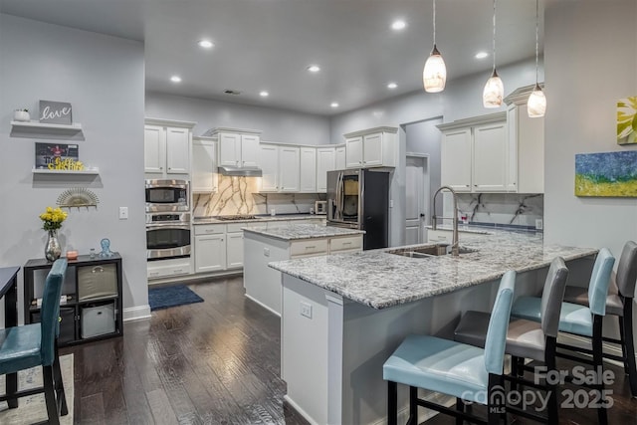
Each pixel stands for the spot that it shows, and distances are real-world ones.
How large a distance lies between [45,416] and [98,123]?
2619 mm

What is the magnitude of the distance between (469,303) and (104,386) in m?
2.57

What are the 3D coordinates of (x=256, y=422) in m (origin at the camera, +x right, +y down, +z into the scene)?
(-0.36, 1.23, 2.13)

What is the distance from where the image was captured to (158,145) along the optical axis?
5.30 meters

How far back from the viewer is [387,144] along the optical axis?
617cm

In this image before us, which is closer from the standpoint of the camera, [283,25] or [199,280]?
[283,25]

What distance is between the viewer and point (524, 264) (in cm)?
230

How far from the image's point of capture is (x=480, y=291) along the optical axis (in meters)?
2.48

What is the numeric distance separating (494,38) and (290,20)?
212 centimetres

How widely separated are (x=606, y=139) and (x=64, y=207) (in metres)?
4.80

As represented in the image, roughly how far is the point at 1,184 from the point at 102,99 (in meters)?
1.18

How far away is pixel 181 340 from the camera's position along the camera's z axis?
3.34 metres

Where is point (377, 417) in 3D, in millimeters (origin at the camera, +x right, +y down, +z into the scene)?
(322, 1116, 1983)

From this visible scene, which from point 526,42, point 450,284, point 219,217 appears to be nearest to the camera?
point 450,284

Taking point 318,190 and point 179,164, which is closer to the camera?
point 179,164

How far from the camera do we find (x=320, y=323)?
1955 millimetres

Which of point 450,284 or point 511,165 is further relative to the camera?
point 511,165

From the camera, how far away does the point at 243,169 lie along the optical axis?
20.6 feet

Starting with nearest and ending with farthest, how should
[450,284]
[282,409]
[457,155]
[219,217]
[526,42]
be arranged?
[450,284] < [282,409] < [526,42] < [457,155] < [219,217]

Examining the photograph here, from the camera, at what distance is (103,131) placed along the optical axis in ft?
12.0

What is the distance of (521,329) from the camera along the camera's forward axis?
1.92m

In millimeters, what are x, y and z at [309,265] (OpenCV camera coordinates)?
(-59, 327, 2258)

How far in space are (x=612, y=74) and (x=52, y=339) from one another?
4170mm
